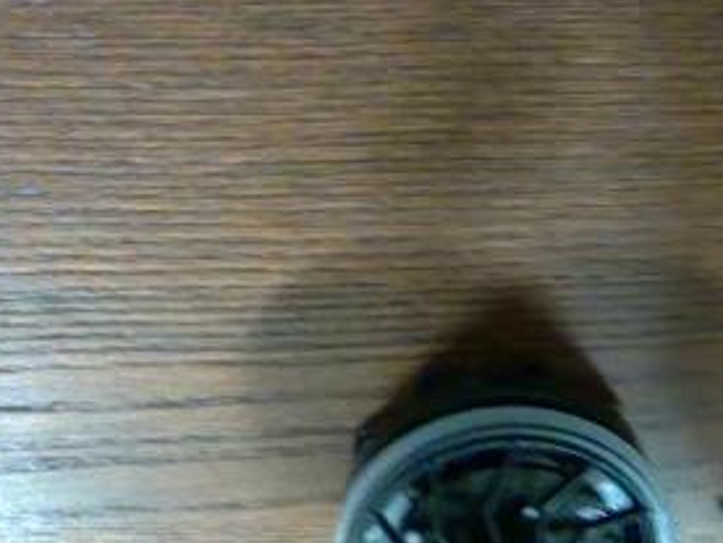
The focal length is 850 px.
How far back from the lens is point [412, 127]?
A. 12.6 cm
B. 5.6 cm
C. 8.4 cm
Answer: A. 12.6 cm
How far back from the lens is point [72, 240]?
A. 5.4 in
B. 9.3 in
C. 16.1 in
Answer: A. 5.4 in
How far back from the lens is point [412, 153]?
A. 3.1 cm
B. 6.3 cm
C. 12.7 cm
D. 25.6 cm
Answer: C. 12.7 cm
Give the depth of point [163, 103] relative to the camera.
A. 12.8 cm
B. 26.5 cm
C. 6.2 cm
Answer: A. 12.8 cm
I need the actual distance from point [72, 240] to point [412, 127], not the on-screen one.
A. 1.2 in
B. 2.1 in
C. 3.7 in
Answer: B. 2.1 in
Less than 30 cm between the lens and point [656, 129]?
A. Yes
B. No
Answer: A. Yes
